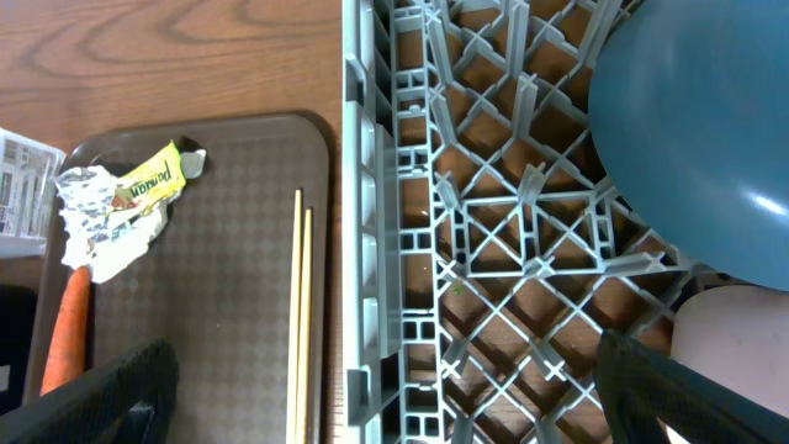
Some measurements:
Query: After a horizontal flip of this photo, the carrot would be on which side of the gripper: right or left?
Result: right
Query: To tow the carrot toward the nearer side edge of the picture, do you pull it right?
Result: no
